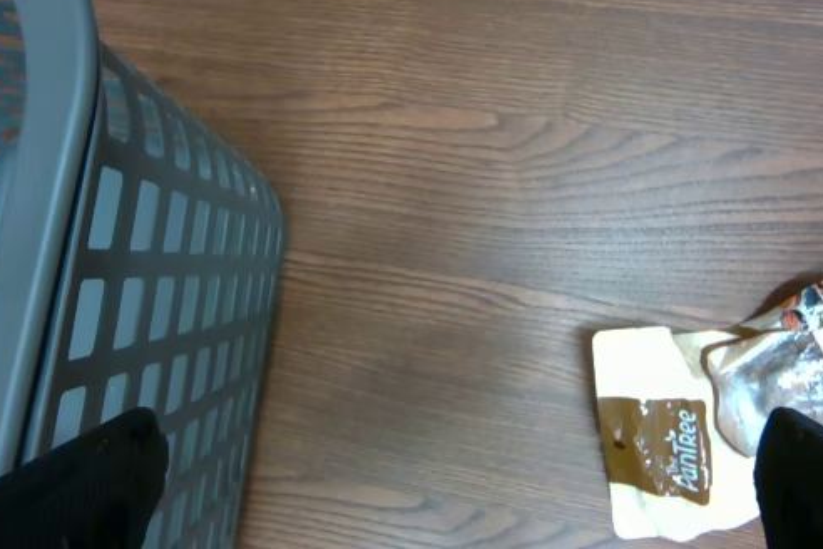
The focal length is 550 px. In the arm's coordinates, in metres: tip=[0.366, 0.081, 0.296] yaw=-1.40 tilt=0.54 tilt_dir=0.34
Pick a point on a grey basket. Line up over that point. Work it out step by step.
Grey basket: pixel (91, 220)
Spot straight below the gripper: (471, 328)
Offset right in the image ≈ -0.107 m
Offset up in the image ≈ 0.046 m
Image right, in the arm's axes = (cos(yaw), sin(yaw)) = (cos(-1.40), sin(-1.40)) = (0.170, -0.985)
Image up, in the arm's axes = (-sin(yaw), cos(yaw)) = (0.985, 0.170)
Move = offset right × image right + offset up × image up = -0.107 × (0.170, -0.985) + 0.046 × (0.985, 0.170) = (0.027, 0.113) m
Goal = tip + move = (0.366, 0.081) + (0.027, 0.113) = (0.393, 0.194) m
Distance to move = √(0.027² + 0.113²) = 0.116 m
Already lined up (within 0.02 m)? 0.116 ≥ 0.02, so no
